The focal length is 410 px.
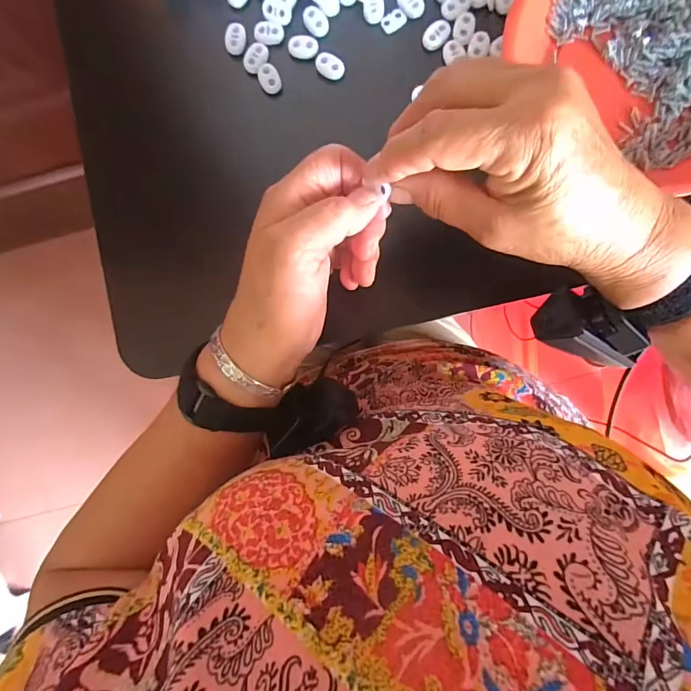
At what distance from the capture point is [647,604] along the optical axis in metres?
0.14

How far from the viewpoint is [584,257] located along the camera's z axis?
0.19 m

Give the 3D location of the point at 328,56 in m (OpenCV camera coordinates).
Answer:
(-0.012, -0.216, 0.309)

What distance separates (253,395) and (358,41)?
282mm

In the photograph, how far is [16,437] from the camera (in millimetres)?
1355

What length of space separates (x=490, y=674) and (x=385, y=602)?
0.04 m

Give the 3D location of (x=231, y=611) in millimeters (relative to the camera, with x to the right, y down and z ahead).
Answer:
(-45, 106, 164)

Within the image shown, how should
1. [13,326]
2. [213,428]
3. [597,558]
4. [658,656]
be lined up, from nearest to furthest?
[658,656]
[597,558]
[213,428]
[13,326]

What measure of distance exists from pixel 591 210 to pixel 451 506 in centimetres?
14.4

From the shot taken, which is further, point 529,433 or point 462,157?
point 529,433

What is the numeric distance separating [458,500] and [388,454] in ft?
0.14

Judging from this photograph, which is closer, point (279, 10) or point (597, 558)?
point (597, 558)

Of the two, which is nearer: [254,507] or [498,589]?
[498,589]

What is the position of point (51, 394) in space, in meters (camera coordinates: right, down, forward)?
(-1.009, 0.170, 1.428)

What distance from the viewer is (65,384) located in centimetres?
144.9

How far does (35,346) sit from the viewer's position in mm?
1379

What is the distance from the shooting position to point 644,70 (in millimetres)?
292

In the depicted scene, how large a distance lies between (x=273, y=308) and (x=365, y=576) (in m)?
0.12

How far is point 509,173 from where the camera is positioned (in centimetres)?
16.8

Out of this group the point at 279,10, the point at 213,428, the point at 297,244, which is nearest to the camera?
the point at 297,244

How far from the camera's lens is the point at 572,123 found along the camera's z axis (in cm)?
15.8

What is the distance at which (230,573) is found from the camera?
0.17 meters

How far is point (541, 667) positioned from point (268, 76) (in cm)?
37.8
